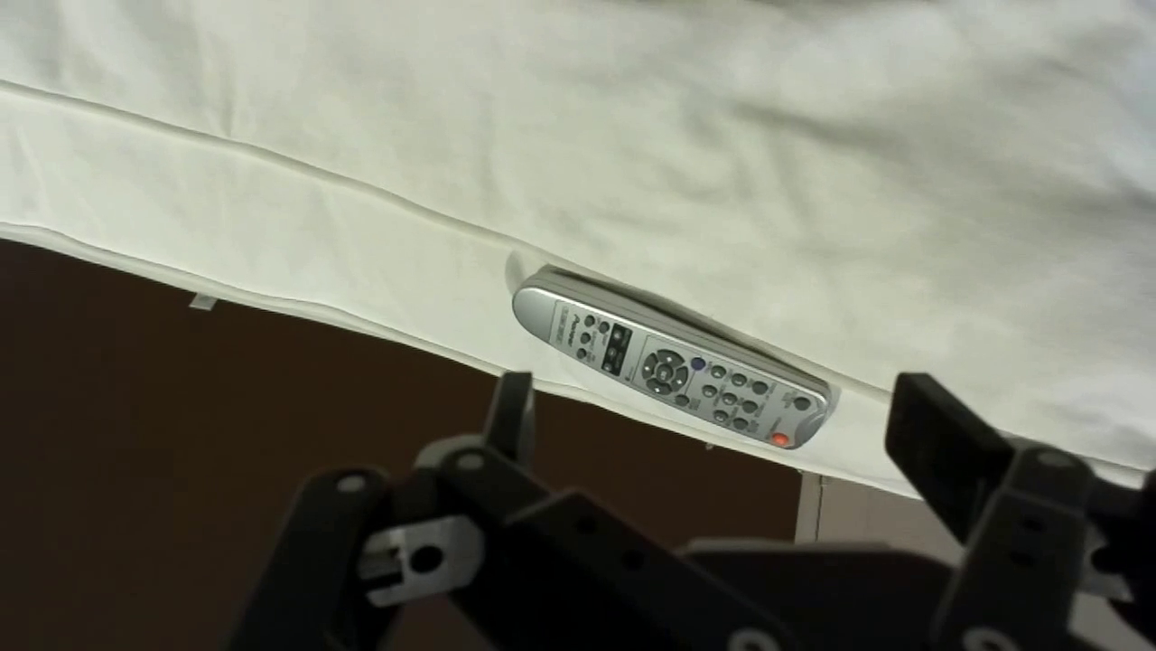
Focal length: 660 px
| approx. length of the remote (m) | 0.165 |
